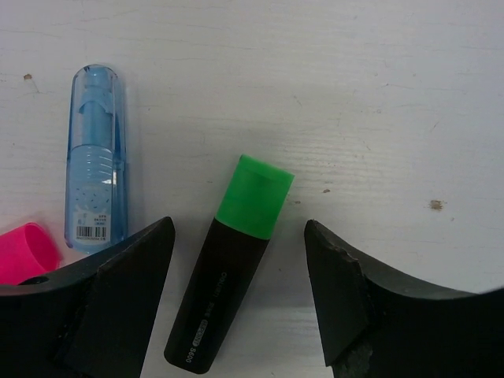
Prompt: How far must I translate sideways so my jaws align with the pink cap near [27, 250]? Use inches. Answer in JSON. Use signs: + is left.
Response: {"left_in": 3.6}

Prompt: left/right distance from the fingertips to the green cap near [250, 195]
Use inches. Answer in JSON. Use signs: + is left.
Response: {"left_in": -0.2}

Prompt: How far are the gripper fingertips from the pastel blue highlighter near [96, 157]? Use inches. Answer in JSON.
Response: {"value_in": 2.8}

Prompt: Say the depth of the green cap near [250, 195]. Use inches. Answer in JSON.
Response: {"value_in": 5.3}

Prompt: Quick one: depth of the pink cap near [27, 250]? Use inches. Answer in JSON.
Response: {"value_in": 5.3}

